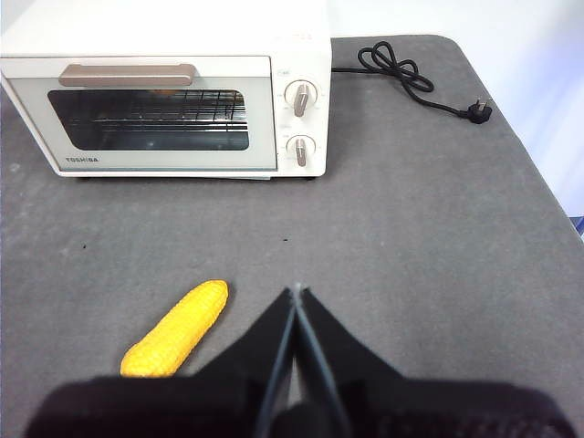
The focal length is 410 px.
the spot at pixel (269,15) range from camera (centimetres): 47
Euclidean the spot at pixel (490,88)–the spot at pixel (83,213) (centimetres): 91
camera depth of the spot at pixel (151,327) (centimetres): 44
